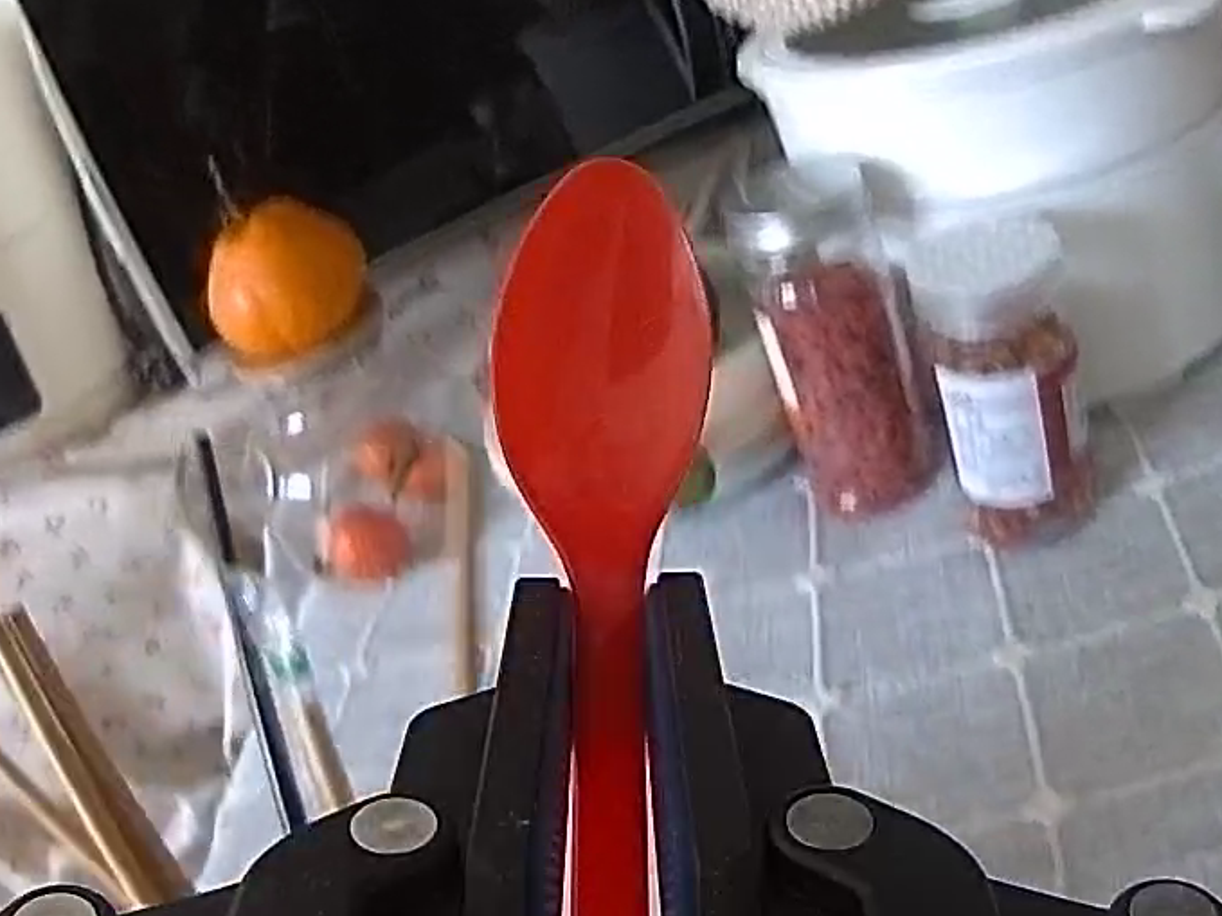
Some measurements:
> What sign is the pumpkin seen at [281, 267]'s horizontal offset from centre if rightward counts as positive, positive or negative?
Negative
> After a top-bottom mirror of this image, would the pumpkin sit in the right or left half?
Left
